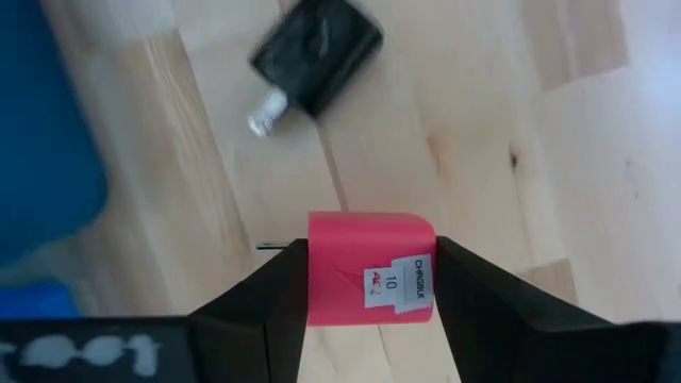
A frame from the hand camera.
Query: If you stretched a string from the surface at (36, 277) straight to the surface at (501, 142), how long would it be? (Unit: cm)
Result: about 21.9 centimetres
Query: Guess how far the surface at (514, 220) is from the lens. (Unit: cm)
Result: about 15.1 centimetres
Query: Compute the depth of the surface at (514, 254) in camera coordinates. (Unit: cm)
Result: about 15.2 centimetres
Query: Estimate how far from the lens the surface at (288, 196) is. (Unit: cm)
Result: about 15.2 centimetres
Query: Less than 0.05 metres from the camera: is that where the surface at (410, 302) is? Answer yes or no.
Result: no
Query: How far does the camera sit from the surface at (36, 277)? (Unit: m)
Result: about 0.158 metres
